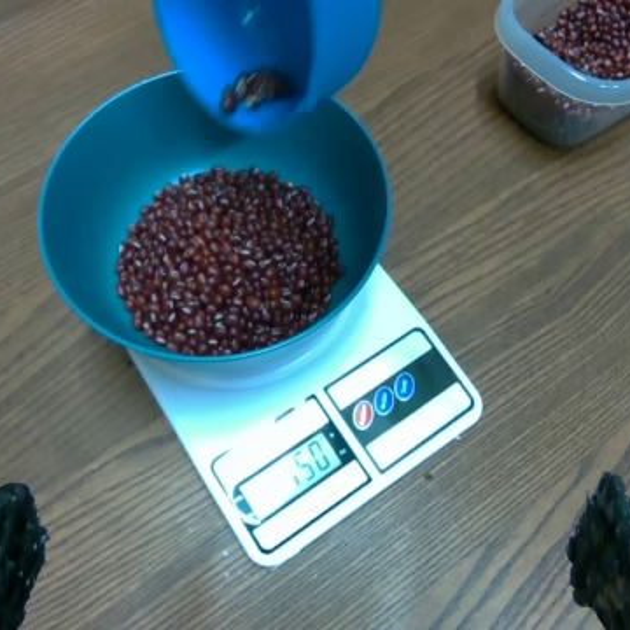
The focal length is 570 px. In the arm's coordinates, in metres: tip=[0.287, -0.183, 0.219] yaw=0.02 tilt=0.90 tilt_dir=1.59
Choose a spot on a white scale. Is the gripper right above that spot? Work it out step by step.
White scale: at (307, 422)
Where the gripper would land: (310, 565)
Offset right in the image ≈ -0.004 m
Offset up in the image ≈ 0.071 m
Image right, in the arm's axes = (cos(yaw), sin(yaw)) = (cos(0.02), sin(0.02)) = (1.000, 0.020)
Image up, in the arm's axes = (-sin(yaw), cos(yaw)) = (-0.020, 1.000)
Move = offset right × image right + offset up × image up = -0.004 × (1.000, 0.020) + 0.071 × (-0.020, 1.000) = (-0.005, 0.071) m
New position = tip + move = (0.287, -0.183) + (-0.005, 0.071) = (0.282, -0.112) m
Distance to move = √((-0.005)² + 0.071²) = 0.071 m
Lined up (within 0.02 m)? 0.071 ≥ 0.02, so no
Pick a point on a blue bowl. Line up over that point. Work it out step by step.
Blue bowl: at (326, 27)
Where the gripper would land: (310, 565)
Offset right in the image ≈ 0.002 m
Offset up in the image ≈ 0.161 m
Image right, in the arm's axes = (cos(yaw), sin(yaw)) = (cos(0.02), sin(0.02)) = (1.000, 0.020)
Image up, in the arm's axes = (-sin(yaw), cos(yaw)) = (-0.020, 1.000)
Move = offset right × image right + offset up × image up = 0.002 × (1.000, 0.020) + 0.161 × (-0.020, 1.000) = (-0.001, 0.161) m
New position = tip + move = (0.287, -0.183) + (-0.001, 0.161) = (0.286, -0.022) m
Distance to move = √((-0.001)² + 0.161²) = 0.161 m
Lined up before the move (within 0.02 m)? 0.161 ≥ 0.02, so no
